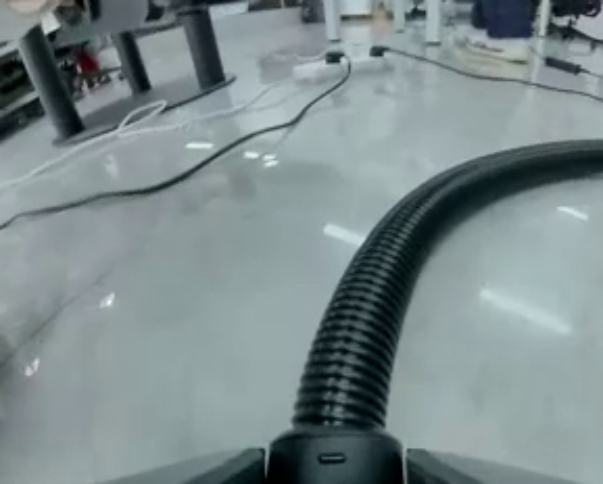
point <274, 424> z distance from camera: 14.7 centimetres.
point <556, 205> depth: 25.5 centimetres.
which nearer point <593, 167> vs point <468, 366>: Point <468, 366>.
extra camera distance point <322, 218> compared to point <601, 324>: 12.9 centimetres.
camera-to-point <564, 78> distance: 73.4 centimetres.
